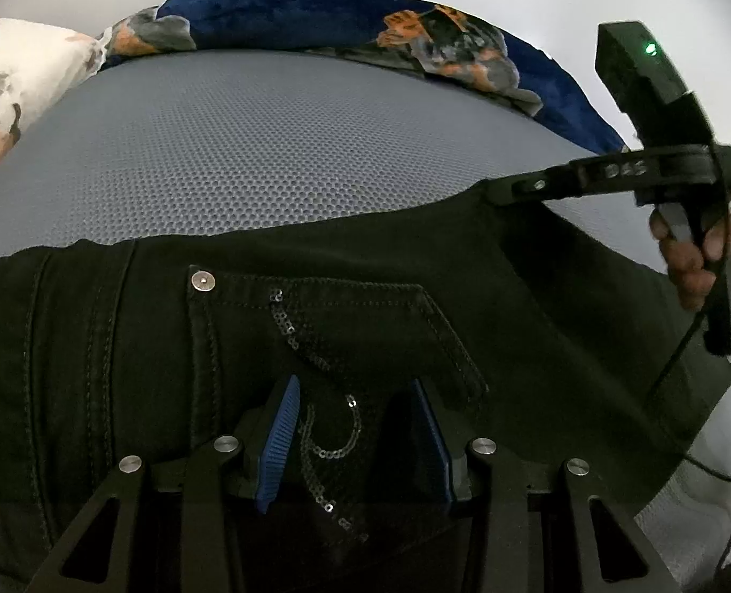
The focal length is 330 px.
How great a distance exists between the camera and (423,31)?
13.22 inches

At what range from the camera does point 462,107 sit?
364 millimetres

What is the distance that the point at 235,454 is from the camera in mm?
71

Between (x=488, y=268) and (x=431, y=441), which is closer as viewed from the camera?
(x=431, y=441)

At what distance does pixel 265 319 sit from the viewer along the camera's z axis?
125 mm

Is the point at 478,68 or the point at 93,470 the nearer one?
the point at 93,470

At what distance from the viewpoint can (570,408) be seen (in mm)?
148

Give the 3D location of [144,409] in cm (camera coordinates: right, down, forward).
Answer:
(-7.8, 4.0, 9.2)

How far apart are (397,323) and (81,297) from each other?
0.467 ft

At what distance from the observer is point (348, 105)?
28.5cm

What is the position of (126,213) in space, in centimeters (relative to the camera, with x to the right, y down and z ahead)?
(-14.9, -5.2, 16.3)

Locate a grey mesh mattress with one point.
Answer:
(256, 150)

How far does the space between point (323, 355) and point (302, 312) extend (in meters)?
0.020

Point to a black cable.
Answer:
(712, 473)

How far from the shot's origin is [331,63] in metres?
0.350

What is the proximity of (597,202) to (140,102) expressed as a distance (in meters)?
0.548

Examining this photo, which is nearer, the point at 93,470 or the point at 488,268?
the point at 93,470

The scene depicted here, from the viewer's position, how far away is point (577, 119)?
43.0cm

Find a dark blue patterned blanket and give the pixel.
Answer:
(352, 22)

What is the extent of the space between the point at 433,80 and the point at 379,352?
443 mm
